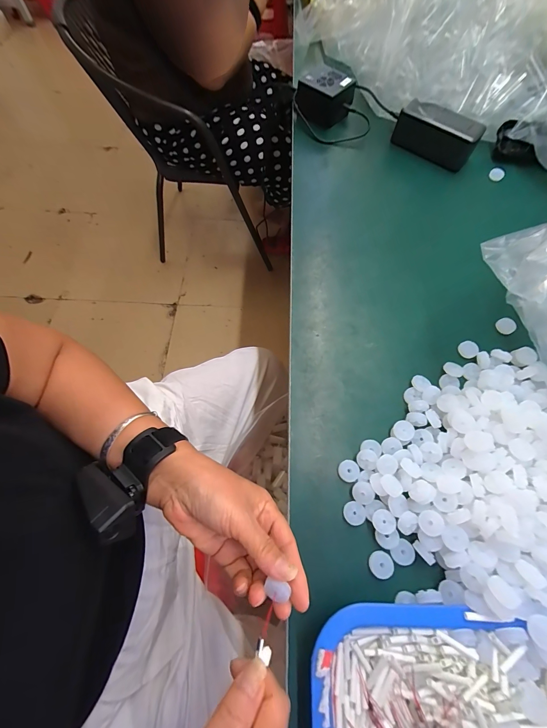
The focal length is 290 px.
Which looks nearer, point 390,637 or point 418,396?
point 390,637

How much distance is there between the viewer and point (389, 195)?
49.2 cm

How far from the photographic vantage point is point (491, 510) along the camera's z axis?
0.845 feet

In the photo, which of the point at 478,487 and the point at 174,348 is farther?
the point at 174,348

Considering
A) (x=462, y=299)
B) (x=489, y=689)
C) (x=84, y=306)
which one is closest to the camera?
(x=489, y=689)

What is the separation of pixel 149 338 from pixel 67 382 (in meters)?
1.014

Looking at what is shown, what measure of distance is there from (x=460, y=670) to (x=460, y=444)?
17.4 centimetres

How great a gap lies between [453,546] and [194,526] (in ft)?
0.747

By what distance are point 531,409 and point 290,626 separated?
315 mm

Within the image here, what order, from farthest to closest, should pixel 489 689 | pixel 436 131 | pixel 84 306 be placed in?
pixel 84 306
pixel 436 131
pixel 489 689

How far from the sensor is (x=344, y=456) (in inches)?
12.22

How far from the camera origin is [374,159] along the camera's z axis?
1.724 feet

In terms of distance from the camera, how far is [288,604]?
22.4cm

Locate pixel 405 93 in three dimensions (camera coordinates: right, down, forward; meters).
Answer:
(0.231, -0.474, 0.515)

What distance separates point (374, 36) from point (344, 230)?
0.489 meters

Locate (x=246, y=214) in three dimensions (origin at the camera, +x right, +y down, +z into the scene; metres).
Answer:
(-0.114, -0.628, 1.232)

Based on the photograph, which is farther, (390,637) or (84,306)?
(84,306)

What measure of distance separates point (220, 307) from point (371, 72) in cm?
88.6

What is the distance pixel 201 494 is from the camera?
237 mm

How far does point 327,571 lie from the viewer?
0.279 metres

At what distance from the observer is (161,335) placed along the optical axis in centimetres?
124.1

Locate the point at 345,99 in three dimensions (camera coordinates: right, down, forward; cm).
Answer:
(13.0, -47.9, 53.2)

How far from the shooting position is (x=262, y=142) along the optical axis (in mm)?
918
